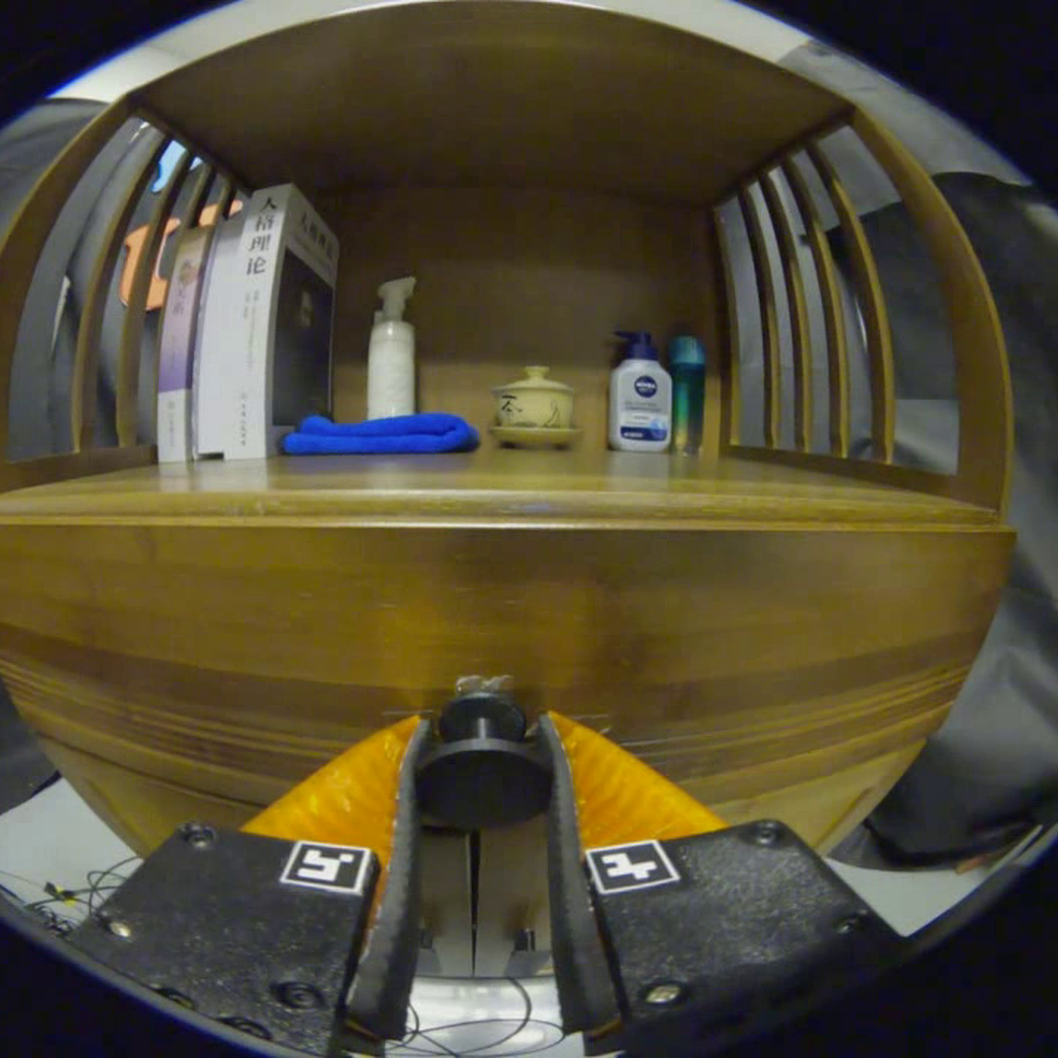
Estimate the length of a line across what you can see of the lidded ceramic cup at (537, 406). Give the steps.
True size ≈ 6.9 cm
Edge pixels: (495, 405), (573, 408)
Size in the image = √((573 - 495)² + (408 - 405)²) = 78 px
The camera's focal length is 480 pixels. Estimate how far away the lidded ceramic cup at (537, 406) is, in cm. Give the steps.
Distance = focal length · true size / size in the image = 480 · 6.9 / 78 = 42.5 cm
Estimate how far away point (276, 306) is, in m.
0.296
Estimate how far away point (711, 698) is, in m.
0.140
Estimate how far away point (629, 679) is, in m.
0.137
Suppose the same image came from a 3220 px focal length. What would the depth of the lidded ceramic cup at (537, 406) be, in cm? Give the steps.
Distance = focal length · true size / size in the image = 3220 · 6.9 / 78 = 284.8 cm
